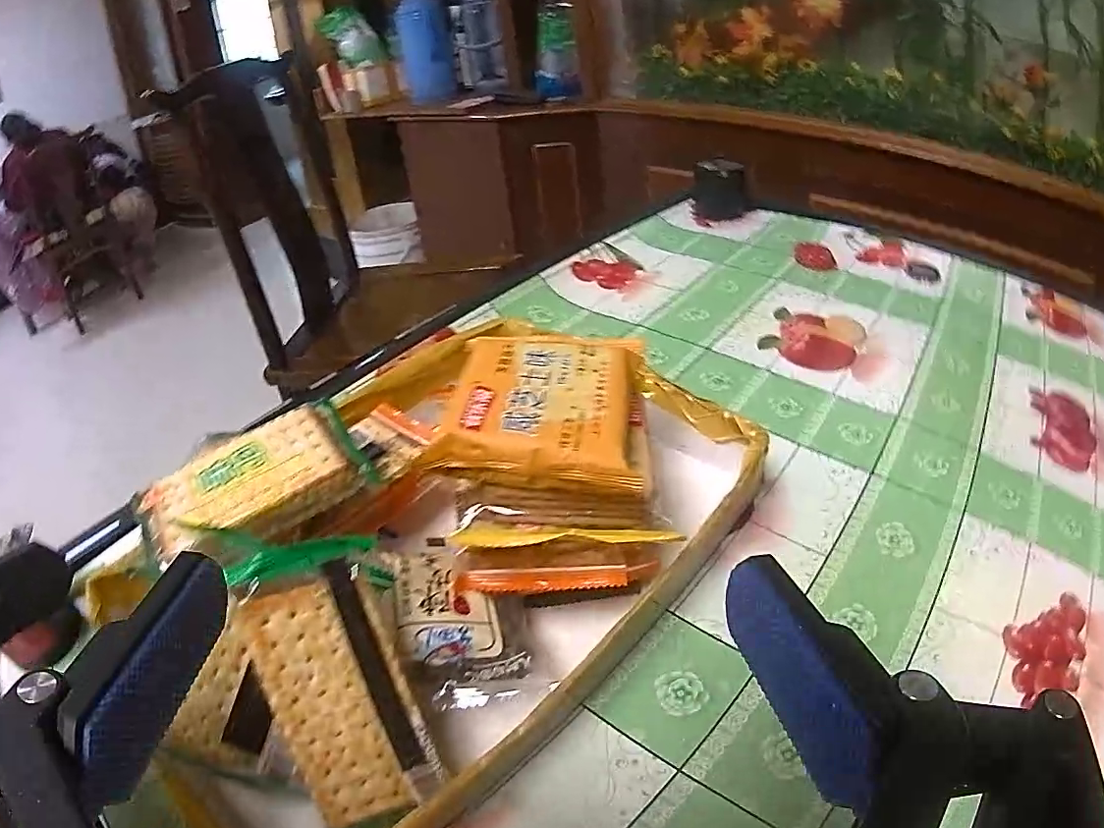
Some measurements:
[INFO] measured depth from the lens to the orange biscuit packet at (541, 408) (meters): 0.222
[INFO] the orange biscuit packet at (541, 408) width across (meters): 0.069
